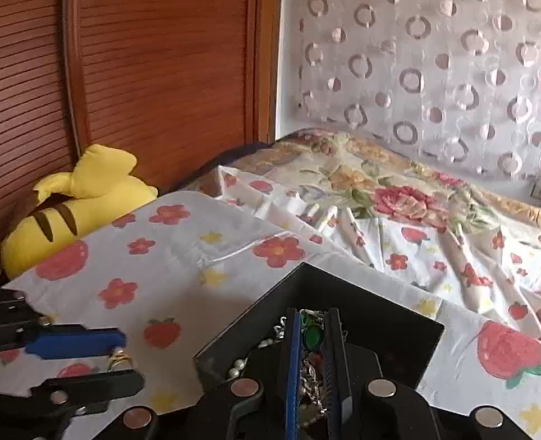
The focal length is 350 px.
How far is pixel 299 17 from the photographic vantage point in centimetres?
192.2

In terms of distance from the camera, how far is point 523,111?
1401 millimetres

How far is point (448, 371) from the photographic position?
24.2cm

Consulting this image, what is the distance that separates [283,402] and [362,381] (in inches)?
0.85

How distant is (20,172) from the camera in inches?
27.11

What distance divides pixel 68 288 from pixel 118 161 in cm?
38.7

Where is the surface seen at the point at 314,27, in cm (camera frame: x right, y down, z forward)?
(24.1, -120.3, 190.4)

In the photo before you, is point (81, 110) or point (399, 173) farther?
point (399, 173)

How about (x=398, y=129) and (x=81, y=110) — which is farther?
(x=398, y=129)

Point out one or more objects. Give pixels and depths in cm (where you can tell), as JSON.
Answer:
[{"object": "wooden wardrobe", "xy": [33, 53]}, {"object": "box", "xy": [404, 334], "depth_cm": 23.5}, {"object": "green stone", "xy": [312, 337], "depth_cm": 11.4}]

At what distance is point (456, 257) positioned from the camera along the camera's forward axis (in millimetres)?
763

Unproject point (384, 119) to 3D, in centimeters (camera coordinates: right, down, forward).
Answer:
(66.6, -61.0, 192.9)

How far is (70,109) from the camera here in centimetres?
72.4

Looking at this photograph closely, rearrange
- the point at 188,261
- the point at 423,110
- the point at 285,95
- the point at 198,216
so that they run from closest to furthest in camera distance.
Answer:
the point at 188,261 → the point at 198,216 → the point at 423,110 → the point at 285,95

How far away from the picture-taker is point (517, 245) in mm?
811

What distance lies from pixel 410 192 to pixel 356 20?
4.154 ft

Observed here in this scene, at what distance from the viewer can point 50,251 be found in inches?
21.99

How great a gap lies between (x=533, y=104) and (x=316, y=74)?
1.32 metres
